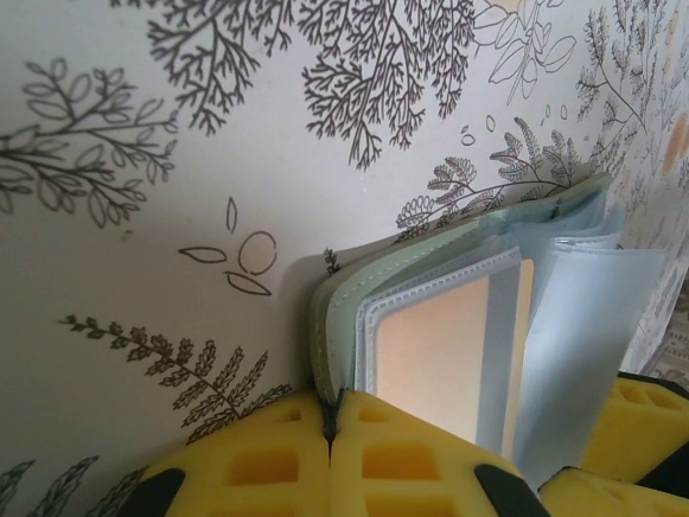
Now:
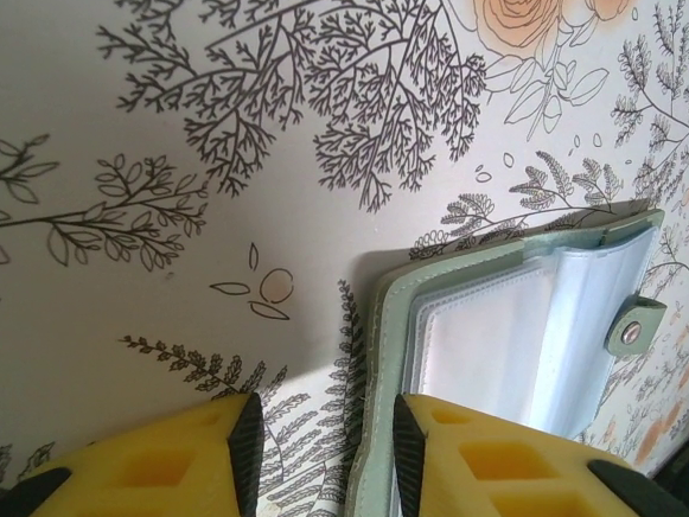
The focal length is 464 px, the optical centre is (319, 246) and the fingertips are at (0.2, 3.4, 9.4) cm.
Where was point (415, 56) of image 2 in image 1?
out of view
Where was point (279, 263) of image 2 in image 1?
[260, 225]
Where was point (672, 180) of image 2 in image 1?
[617, 161]
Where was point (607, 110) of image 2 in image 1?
[573, 82]
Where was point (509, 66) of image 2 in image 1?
[495, 18]
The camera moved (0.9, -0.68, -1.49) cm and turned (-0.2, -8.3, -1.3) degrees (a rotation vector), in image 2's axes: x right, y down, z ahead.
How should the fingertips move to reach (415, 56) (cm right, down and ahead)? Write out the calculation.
Match in image 1: out of view, so can't triangulate
Depth by eye ≈ 9.1 cm
Right of the camera = (x - centre x) · depth / focal length = (415 - 319) · 9.1 / 464 = 1.9 cm
Down from the camera = (y - centre y) · depth / focal length = (56 - 246) · 9.1 / 464 = -3.7 cm
From the fingertips = (right, down, depth) - fingertips = (1.9, -3.7, 9.1) - (0.2, 3.4, 9.4) = (1.7, -7.1, -0.3) cm
Between the fingers? no
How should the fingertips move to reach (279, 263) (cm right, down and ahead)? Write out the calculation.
Match in image 1: (260, 225)
Lens distortion: small
Without the rotation = (260, 225) rotated by (0.2, 8.3, 1.3) degrees = (328, 223)
Parallax in x = 328 - 279 = 49 px
Pixels from centre = 328 - 319 = 9 px
Depth = (focal length · move right - pixels from centre · move ahead) / parallax = (464 · 0.9 - 9 · (-1.49)) / 49 = (417.6 - (-13.41)) / 49 = 431.01 / 49 = 8.8 cm
Right of the camera = (x - centre x) · depth / focal length = (279 - 319) · 8.8 / 464 = -0.8 cm
Down from the camera = (y - centre y) · depth / focal length = (263 - 246) · 8.8 / 464 = 0.3 cm
From the fingertips = (right, down, depth) - fingertips = (-0.8, 0.3, 8.8) - (0.2, 3.4, 9.4) = (-1.0, -3.1, -0.6) cm
Between the fingers? no
